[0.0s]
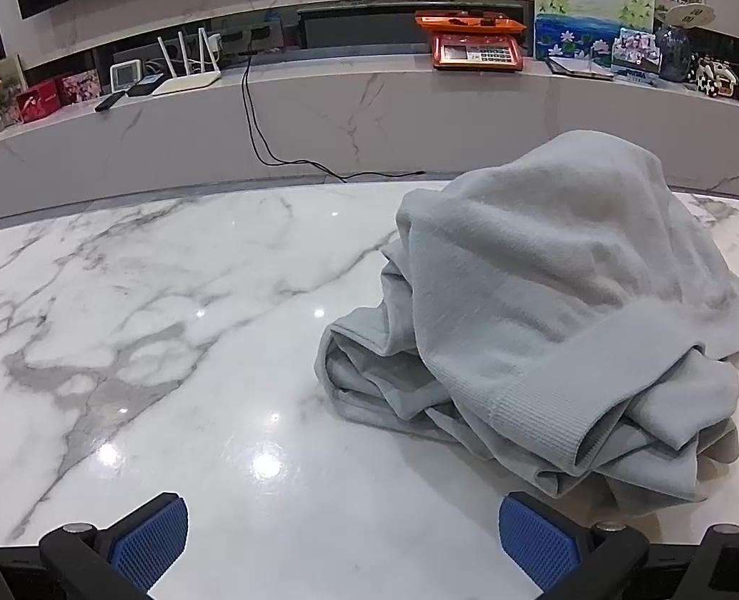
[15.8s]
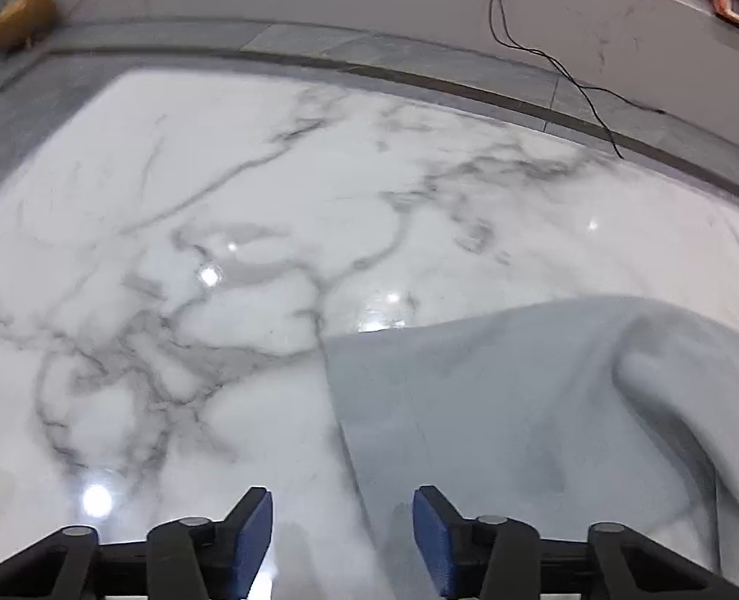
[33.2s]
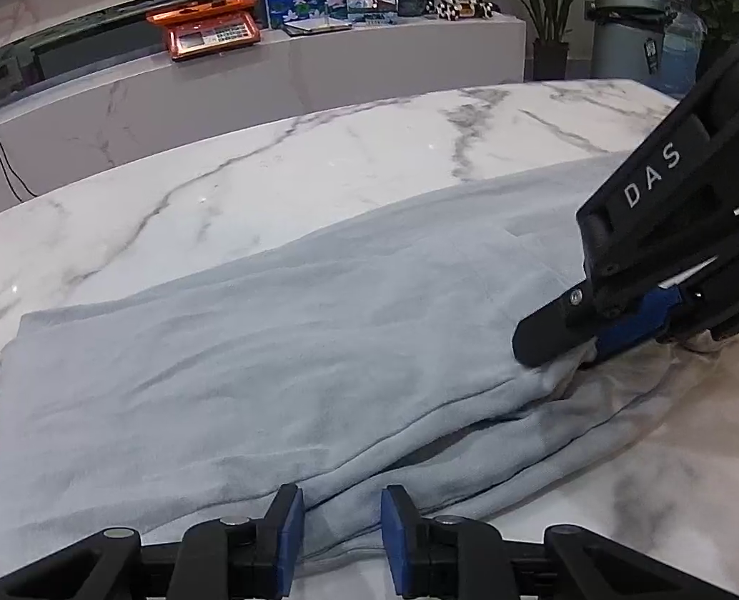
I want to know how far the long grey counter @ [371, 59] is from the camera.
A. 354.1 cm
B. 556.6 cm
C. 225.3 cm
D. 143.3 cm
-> D. 143.3 cm
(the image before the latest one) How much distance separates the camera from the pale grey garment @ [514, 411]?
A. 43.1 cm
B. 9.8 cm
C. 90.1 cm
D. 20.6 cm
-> D. 20.6 cm
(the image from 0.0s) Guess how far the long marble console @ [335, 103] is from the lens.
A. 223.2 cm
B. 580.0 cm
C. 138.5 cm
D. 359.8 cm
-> C. 138.5 cm
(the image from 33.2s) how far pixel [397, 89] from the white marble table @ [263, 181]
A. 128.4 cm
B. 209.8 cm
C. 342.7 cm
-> A. 128.4 cm
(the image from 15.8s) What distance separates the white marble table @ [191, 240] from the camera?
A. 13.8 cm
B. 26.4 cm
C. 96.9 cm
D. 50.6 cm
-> B. 26.4 cm
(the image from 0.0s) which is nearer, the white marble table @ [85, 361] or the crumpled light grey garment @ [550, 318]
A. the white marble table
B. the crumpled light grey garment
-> B. the crumpled light grey garment
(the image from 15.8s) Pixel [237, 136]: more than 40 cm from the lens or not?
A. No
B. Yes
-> A. No
